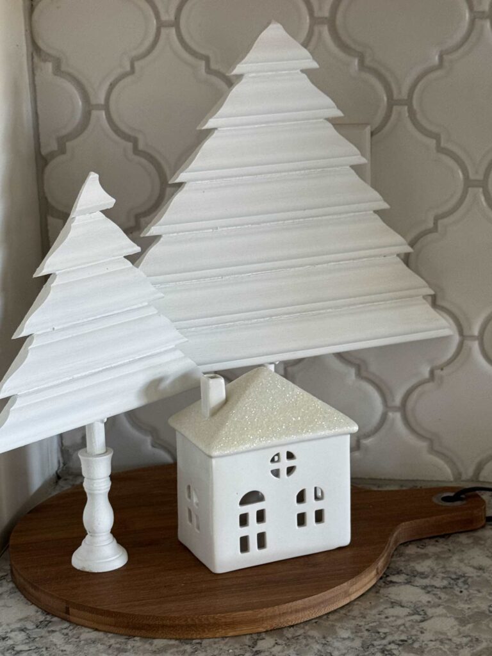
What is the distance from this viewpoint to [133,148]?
2.90 ft

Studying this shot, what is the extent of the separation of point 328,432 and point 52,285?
0.26 m

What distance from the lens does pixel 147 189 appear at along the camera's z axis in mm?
892

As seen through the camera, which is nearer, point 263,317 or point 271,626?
point 271,626

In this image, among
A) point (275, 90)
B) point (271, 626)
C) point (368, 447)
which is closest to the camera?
point (271, 626)

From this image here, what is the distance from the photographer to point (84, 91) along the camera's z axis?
2.88 feet

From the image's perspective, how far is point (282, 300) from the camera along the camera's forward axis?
31.8 inches

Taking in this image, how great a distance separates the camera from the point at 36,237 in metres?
0.90

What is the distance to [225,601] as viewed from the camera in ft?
2.20

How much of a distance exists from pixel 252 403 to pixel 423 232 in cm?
30

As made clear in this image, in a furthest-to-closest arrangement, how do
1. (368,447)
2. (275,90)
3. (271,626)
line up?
(368,447)
(275,90)
(271,626)

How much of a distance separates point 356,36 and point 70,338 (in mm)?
432

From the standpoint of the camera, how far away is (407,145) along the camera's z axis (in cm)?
87

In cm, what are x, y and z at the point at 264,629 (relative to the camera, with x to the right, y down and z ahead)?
(1, 23, 66)

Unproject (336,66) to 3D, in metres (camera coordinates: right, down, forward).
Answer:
(0.09, -0.26, 0.86)

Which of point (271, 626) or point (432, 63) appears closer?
point (271, 626)

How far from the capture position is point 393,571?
754 millimetres

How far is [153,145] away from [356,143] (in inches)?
8.2

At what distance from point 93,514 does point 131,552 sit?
0.06 m

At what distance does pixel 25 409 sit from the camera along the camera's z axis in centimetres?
65

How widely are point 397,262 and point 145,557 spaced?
367 mm

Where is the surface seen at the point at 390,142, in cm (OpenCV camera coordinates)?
(15, -19, 87)
